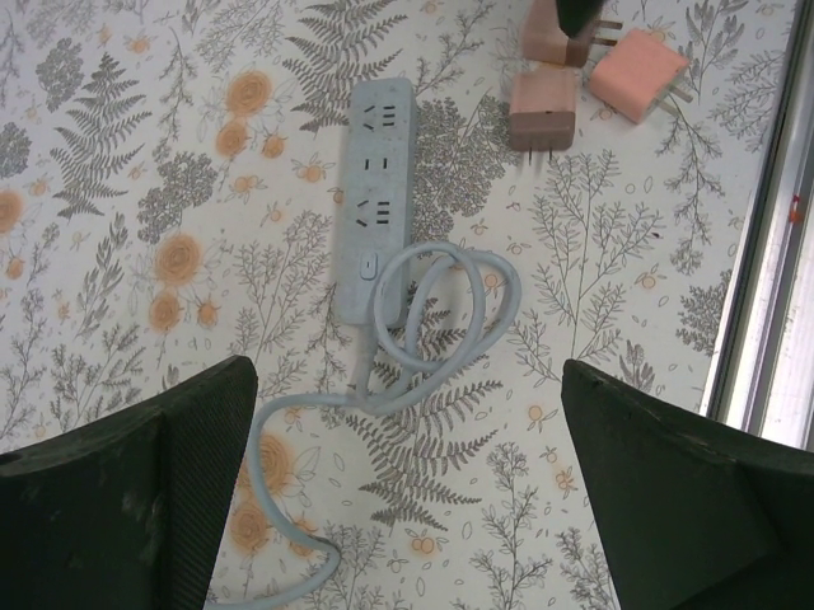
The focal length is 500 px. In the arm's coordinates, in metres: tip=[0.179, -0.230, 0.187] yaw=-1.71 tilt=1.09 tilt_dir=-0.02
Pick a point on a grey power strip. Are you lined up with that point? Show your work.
Grey power strip: pixel (373, 191)
Spot straight below the gripper: (477, 390)
Offset right in the picture ≈ -0.061 m
Offset up in the picture ≈ 0.131 m
Picture right, in the arm's axes = (cos(yaw), sin(yaw)) = (cos(-1.71), sin(-1.71)) = (-0.139, -0.990)
Picture up, in the arm's axes = (-sin(yaw), cos(yaw)) = (0.990, -0.139)
Move = offset right × picture right + offset up × picture up = -0.061 × (-0.139, -0.990) + 0.131 × (0.990, -0.139) = (0.138, 0.042) m
Goal = tip + move = (0.179, -0.230) + (0.138, 0.042) = (0.317, -0.188) m
Distance to move = √(0.138² + 0.042²) = 0.144 m
Lined up (within 0.02 m)? 0.144 ≥ 0.02, so no
